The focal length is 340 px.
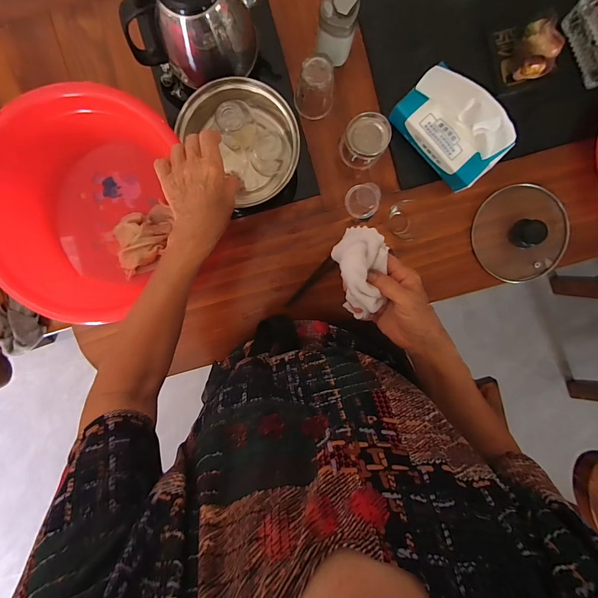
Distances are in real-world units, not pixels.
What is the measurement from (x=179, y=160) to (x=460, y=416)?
42.0 centimetres

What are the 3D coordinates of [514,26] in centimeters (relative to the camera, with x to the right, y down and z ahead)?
(32.9, -41.6, 51.4)

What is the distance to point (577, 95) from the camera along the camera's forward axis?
52.5cm

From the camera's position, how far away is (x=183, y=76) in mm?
496

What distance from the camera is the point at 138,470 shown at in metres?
0.264

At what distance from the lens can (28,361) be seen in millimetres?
1254

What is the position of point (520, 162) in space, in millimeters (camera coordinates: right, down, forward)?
(355, -219, 542)

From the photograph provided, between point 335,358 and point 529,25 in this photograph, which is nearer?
point 335,358

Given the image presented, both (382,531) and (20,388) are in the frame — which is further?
(20,388)

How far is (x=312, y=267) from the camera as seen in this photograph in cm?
54.3

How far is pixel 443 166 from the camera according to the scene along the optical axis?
1.612ft

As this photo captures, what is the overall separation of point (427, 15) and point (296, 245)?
0.429 metres

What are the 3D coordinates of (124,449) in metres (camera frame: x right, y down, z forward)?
(-0.141, 0.121, 0.270)

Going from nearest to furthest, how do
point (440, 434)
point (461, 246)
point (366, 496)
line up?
point (366, 496) < point (440, 434) < point (461, 246)

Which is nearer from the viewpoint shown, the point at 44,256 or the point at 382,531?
the point at 382,531

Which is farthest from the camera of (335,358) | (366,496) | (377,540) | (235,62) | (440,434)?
(235,62)

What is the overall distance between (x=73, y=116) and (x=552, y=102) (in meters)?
0.694

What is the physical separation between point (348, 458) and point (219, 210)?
0.271 meters

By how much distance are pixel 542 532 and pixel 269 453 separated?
0.187 meters

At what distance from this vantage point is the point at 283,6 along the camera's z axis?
507 mm

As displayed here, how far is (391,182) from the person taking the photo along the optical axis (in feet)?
1.726

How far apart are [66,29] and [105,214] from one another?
0.920 ft

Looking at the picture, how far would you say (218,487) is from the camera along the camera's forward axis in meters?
0.237
